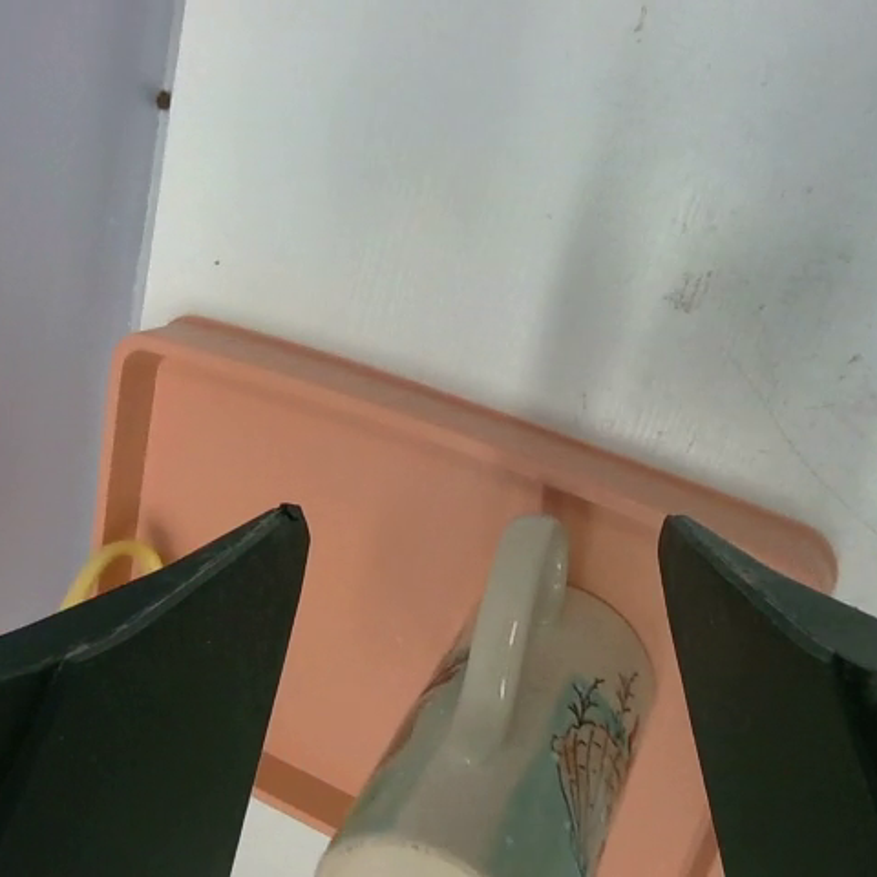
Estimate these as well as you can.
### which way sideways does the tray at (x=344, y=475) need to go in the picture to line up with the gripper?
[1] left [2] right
2

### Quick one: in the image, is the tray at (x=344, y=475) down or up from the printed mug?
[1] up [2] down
1

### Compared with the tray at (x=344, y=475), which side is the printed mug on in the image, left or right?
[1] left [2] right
2

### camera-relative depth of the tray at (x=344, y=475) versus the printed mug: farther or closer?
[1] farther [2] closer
1

